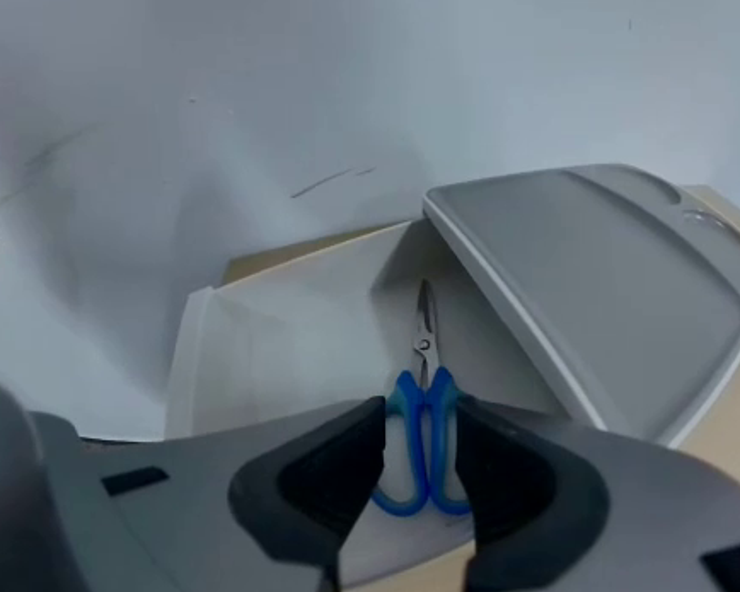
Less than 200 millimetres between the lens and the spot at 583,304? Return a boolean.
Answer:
true
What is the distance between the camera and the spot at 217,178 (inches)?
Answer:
Maybe 9.8 inches.
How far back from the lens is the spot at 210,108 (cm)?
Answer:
19.8 centimetres or so.
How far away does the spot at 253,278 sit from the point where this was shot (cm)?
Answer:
Somewhere near 17.5 centimetres.
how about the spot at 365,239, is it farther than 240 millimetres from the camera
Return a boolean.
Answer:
false
